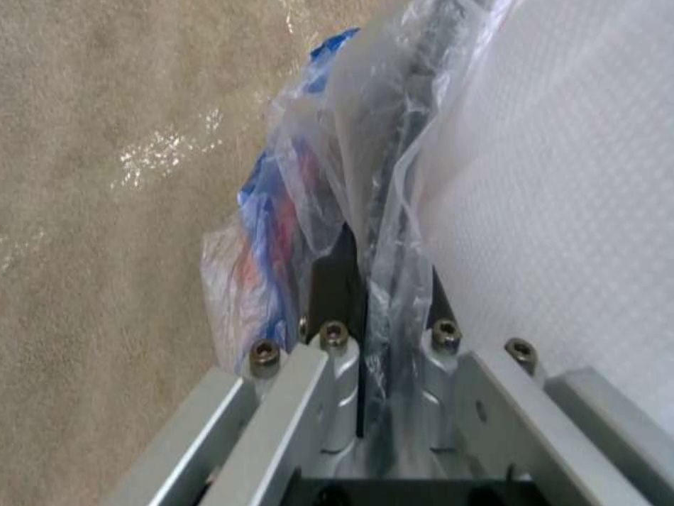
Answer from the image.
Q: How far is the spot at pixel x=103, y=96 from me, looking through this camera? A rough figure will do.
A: about 407 millimeters
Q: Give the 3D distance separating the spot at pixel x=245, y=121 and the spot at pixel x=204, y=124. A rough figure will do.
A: about 54 millimeters
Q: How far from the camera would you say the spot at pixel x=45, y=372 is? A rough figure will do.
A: about 361 millimeters
